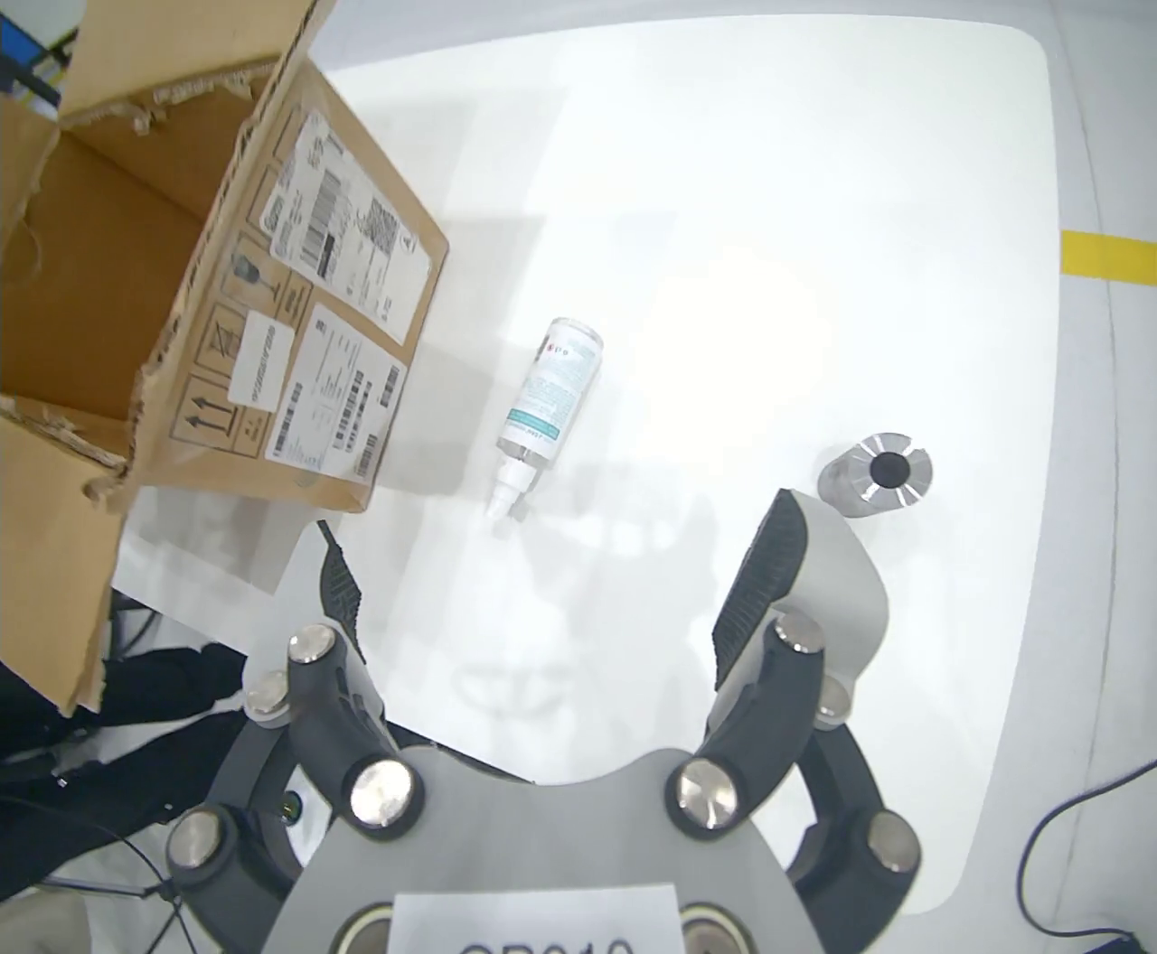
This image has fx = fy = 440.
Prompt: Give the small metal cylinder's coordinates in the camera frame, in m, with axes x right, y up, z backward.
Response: [0.151, -0.001, -0.210]

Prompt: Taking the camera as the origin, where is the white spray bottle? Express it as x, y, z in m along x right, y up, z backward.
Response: [-0.014, 0.048, -0.278]

